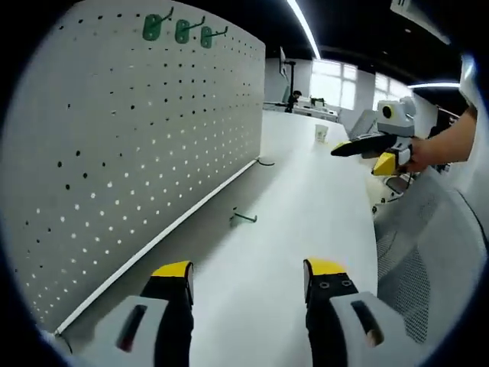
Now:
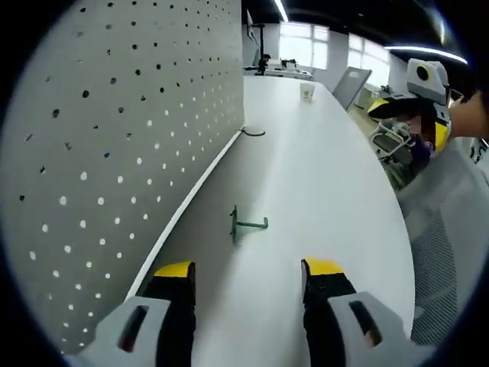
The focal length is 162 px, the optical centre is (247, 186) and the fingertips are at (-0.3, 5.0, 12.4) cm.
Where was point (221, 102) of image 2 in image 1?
[239, 132]
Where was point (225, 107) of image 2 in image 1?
[242, 136]
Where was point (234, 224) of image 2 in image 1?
[234, 213]
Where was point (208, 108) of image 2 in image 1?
[225, 136]
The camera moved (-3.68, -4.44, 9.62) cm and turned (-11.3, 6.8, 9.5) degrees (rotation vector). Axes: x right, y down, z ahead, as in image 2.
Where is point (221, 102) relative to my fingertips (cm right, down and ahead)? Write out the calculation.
In image 1: (239, 132)
Lens distortion: too large to triangulate
Estimated depth: about 24.9 cm
Right of the camera: about -4.3 cm
Down from the camera: about -14.4 cm
Offset = (right, down, depth) - fingertips = (-4.3, -14.4, 24.9) - (-0.3, 5.0, 12.4) = (-4.0, -19.4, 12.5) cm
If I closed now, would that point be between the fingertips? no
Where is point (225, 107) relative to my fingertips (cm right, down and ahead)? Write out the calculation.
In image 1: (242, 136)
Lens distortion: too large to triangulate
Estimated depth: about 26.7 cm
Right of the camera: about -3.9 cm
Down from the camera: about -14.4 cm
Offset = (right, down, depth) - fingertips = (-3.9, -14.4, 26.7) - (-0.3, 5.0, 12.4) = (-3.6, -19.4, 14.3) cm
If I closed now, would that point be between the fingertips? no
